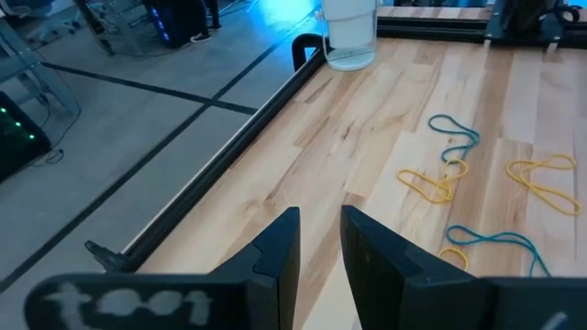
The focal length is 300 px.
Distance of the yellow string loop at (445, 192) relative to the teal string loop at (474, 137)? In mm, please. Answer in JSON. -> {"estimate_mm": 121}
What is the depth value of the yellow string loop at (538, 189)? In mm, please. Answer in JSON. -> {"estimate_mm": 365}
